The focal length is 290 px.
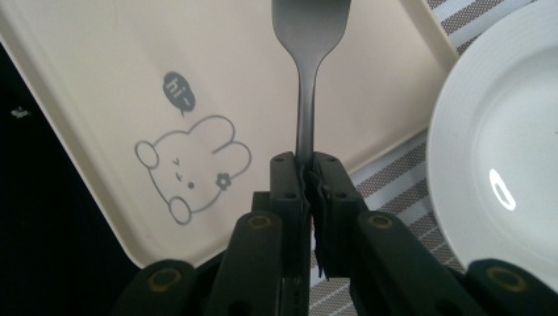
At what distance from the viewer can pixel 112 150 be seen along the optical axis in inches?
8.16

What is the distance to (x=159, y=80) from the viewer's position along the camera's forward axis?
20.8 cm

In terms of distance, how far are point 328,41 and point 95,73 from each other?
192 millimetres

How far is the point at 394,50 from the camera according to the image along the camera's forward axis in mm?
210

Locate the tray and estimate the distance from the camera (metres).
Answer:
(120,86), 0.208 metres

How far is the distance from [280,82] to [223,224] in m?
0.112

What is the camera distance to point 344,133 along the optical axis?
0.209 metres

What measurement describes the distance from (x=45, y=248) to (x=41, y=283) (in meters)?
0.026

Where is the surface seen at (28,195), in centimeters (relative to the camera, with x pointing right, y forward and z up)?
(-18.9, 21.4, -2.9)

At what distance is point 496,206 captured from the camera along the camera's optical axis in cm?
20.4

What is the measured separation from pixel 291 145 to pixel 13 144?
0.210m

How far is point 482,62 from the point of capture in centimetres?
17.9

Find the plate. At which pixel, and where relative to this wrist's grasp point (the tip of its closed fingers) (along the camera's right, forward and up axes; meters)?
[507, 146], offset (0.156, 0.092, 0.014)

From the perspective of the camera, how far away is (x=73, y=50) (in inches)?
8.19

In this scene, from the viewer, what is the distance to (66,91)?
8.15 inches

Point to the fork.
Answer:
[309, 79]

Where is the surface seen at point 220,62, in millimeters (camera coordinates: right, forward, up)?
(-43, 209, 70)
